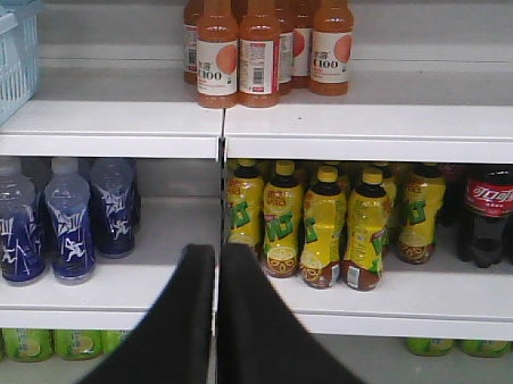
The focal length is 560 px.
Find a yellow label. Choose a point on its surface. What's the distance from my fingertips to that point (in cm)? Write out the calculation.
Where the fingertips would meet: at (217, 285), depth ≈ 12.0 cm
Yellow label: at (245, 191), depth ≈ 93.9 cm
Forward = object depth - fingertip depth = 93.9 - 12.0 = 81.9 cm
Right of the fingertips ≈ 4.7 cm
Down from the fingertips ≈ 4.7 cm
Distance = sqrt(forward^2 + right^2 + down^2) = sqrt(81.9^2 + 4.7^2 + 4.7^2) = 82.2 cm
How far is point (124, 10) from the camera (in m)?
1.063
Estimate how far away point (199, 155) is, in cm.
77.1
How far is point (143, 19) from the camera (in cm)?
106.8
